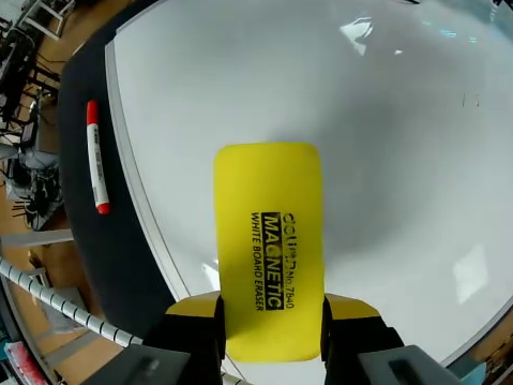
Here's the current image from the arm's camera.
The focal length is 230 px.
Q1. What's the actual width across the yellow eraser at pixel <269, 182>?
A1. Approximately 43 mm.

